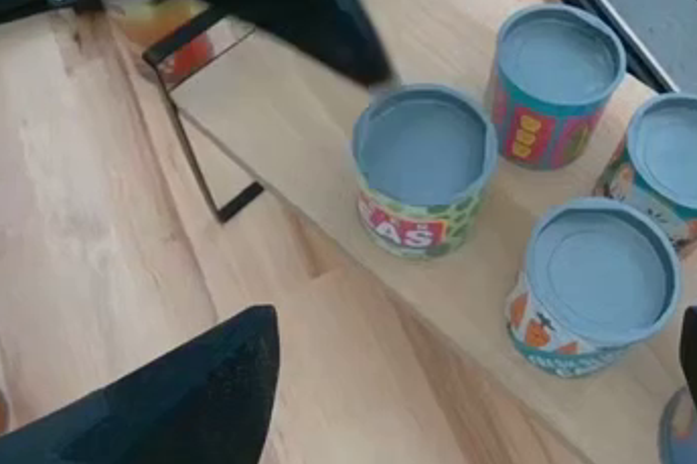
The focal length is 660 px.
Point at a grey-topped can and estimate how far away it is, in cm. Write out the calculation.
Position in the image: (592, 296)
Edges: (564, 375), (627, 206)
Size in the image = sqrt((627 - 564)^2 + (375 - 206)^2) = 180 px
Actual size ≈ 7.9 cm
Distance from the camera = focal length * actual size / size in the image = 660 * 7.9 / 180 = 29.0 cm
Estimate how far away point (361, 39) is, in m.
0.20
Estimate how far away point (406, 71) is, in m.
0.38
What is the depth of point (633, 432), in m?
0.29
